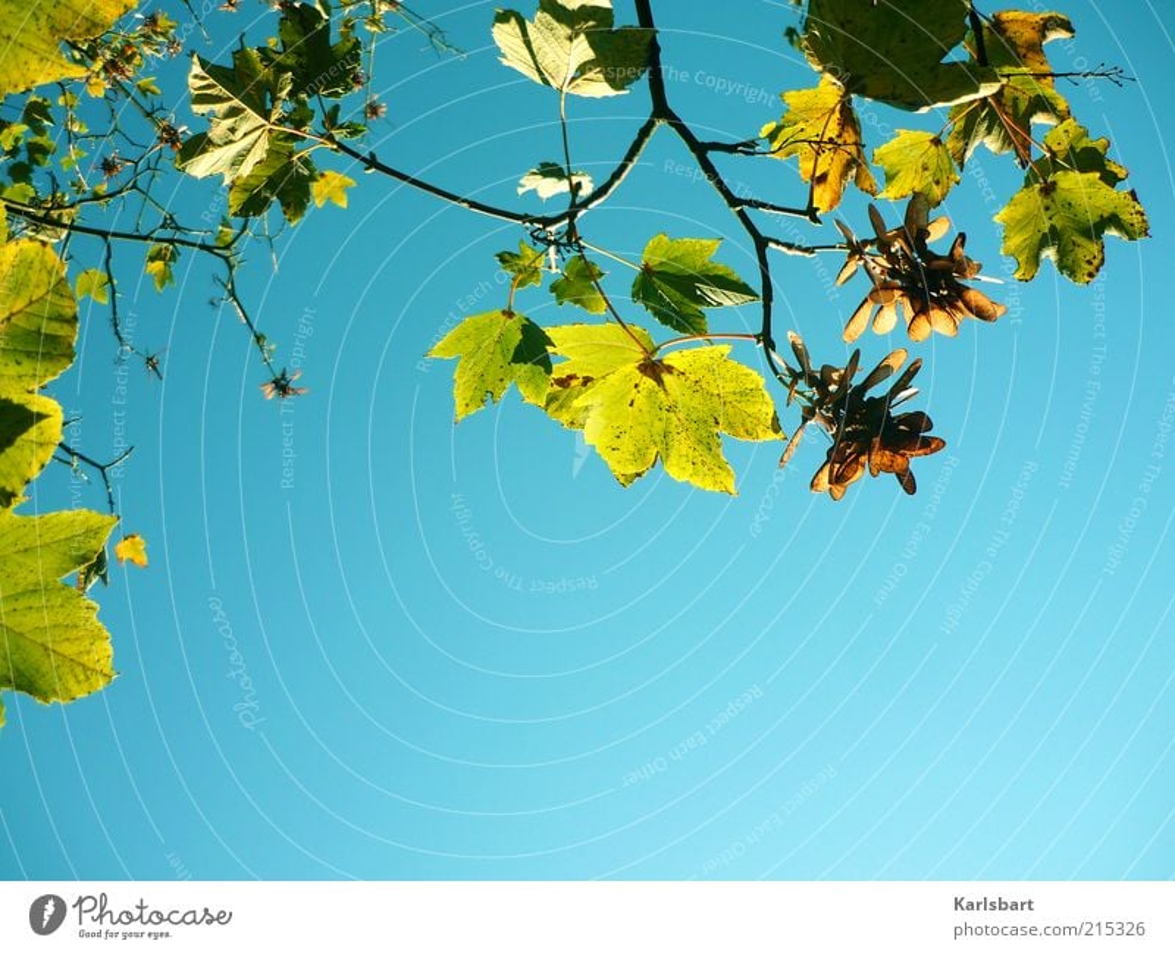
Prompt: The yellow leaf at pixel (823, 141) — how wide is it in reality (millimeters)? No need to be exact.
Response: 64mm

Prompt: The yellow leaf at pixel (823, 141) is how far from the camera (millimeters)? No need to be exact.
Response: 635mm

